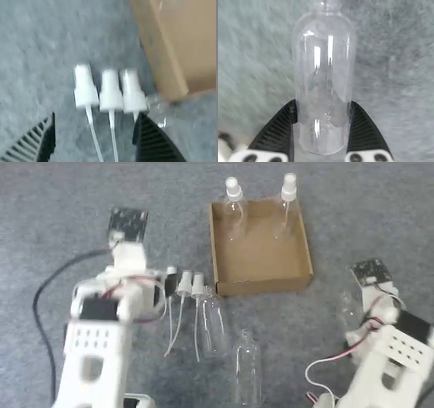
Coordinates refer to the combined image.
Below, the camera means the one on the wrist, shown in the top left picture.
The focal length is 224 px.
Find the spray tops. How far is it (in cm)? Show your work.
Position in the image: (111, 91)
Opposite edges: (111, 68), (111, 111)
Apparent size = 111 - 68 = 43 px
Actual size ≈ 3.9 cm
Distance = focal length * actual size / apparent size = 224 * 3.9 / 43 = 20.3 cm
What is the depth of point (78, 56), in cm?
22.0
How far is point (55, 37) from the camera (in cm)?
22.4
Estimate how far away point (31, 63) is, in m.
0.221
